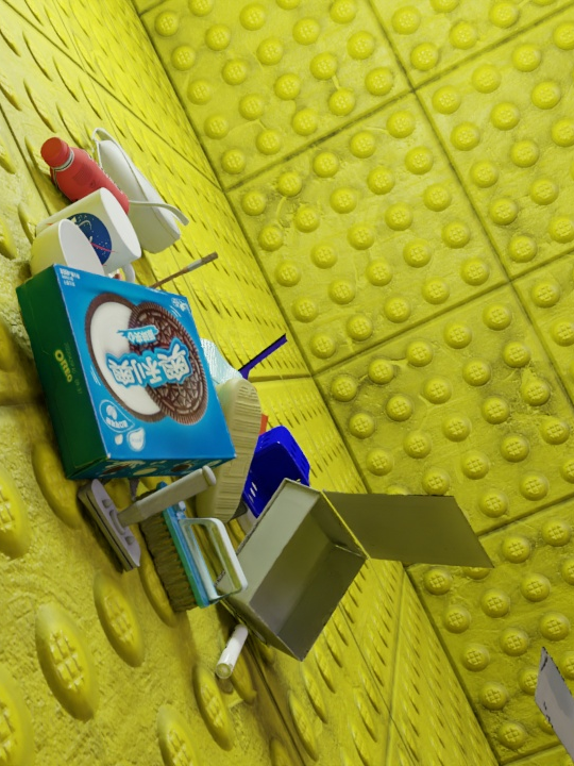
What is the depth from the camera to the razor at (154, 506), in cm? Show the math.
Opposite edges: (104, 537), (212, 469)
Actual span across the view ~ 11.6 cm
Apparent span = sqrt((212 - 104)**2 + (537 - 469)**2) = 128 px
Focal length ~ 980 px
Depth = focal length * actual span / apparent span = 980 * 11.6 / 128 = 88.8 cm
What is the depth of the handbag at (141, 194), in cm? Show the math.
Opposite edges: (92, 136), (181, 233)
Actual span across the view ~ 21.1 cm
Apparent span = sqrt((181 - 92)**2 + (233 - 136)**2) = 132 px
Depth = focal length * actual span / apparent span = 980 * 21.1 / 132 = 156.7 cm
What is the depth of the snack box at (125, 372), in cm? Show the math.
Opposite edges: (69, 266), (126, 477)
Actual span across the view ~ 22.1 cm
Apparent span = sqrt((126 - 69)**2 + (477 - 266)**2) = 219 px
Depth = focal length * actual span / apparent span = 980 * 22.1 / 219 = 98.9 cm
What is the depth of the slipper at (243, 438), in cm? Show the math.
Opposite edges: (245, 379), (216, 518)
Actual span across the view ~ 17.9 cm
Apparent span = sqrt((245 - 216)**2 + (518 - 379)**2) = 142 px
Depth = focal length * actual span / apparent span = 980 * 17.9 / 142 = 123.5 cm
